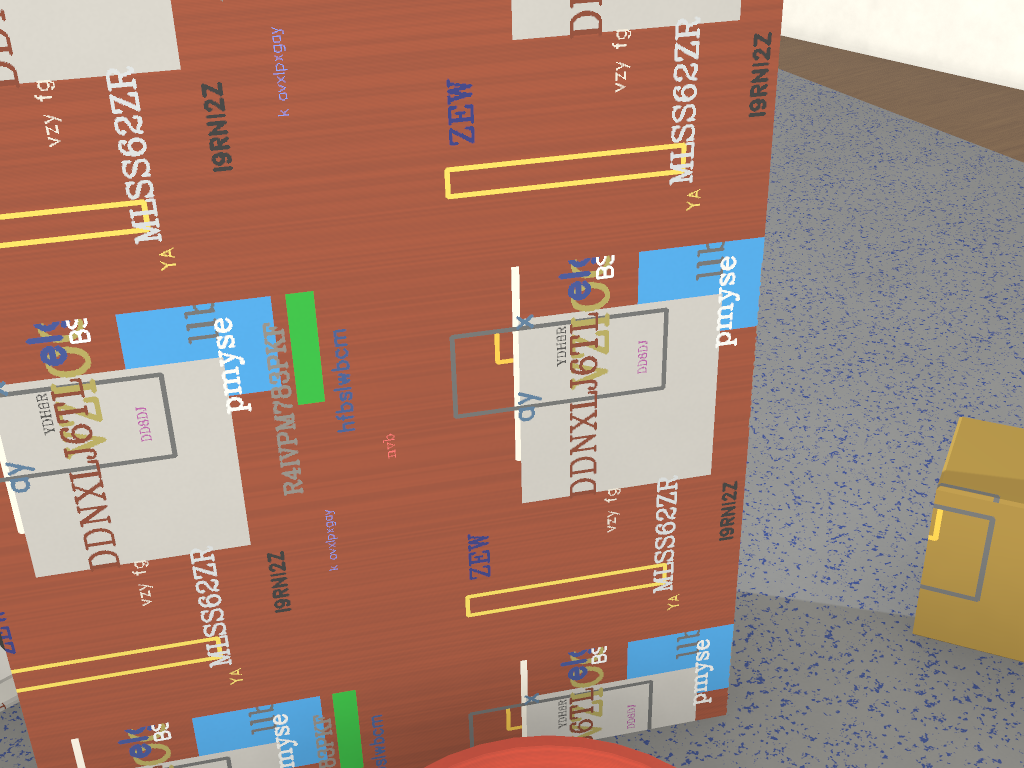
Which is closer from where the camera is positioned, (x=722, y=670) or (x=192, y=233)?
(x=192, y=233)

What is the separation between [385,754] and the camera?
31.5cm

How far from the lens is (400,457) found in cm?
27.5

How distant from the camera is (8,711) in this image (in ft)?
1.120

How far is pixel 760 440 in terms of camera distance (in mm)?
441

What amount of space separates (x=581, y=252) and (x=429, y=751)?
0.128 meters

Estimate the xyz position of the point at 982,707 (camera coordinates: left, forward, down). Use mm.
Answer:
(-116, 335, 79)

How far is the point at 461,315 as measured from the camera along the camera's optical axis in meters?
0.262

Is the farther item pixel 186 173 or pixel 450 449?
pixel 450 449

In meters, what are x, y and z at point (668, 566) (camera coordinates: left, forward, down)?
(-0.035, 0.306, 0.041)

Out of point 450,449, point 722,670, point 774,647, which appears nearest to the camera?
point 450,449

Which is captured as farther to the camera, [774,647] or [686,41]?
[774,647]

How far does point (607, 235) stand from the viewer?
0.261 metres

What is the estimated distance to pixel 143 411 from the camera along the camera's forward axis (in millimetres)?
257

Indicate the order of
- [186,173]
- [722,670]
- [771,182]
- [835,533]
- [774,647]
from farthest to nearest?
1. [771,182]
2. [835,533]
3. [774,647]
4. [722,670]
5. [186,173]

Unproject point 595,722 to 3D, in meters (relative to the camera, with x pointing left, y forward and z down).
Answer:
(-0.020, 0.325, 0.081)

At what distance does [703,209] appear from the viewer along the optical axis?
0.863 ft

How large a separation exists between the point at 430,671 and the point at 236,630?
1.78 inches

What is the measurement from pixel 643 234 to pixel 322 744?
5.41 inches

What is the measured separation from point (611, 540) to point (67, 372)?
0.120 m

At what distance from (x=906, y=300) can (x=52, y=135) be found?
1.224 ft

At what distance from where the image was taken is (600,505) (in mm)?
293

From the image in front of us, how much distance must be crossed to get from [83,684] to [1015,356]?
34.2 cm
